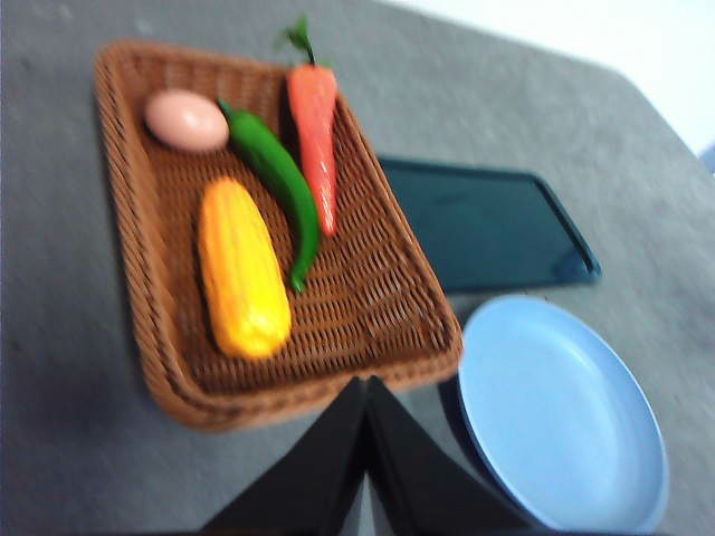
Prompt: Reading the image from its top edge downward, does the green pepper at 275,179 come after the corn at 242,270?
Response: no

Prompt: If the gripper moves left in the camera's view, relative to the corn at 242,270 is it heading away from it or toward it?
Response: toward it

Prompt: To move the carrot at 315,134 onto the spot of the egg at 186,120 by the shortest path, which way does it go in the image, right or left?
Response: left

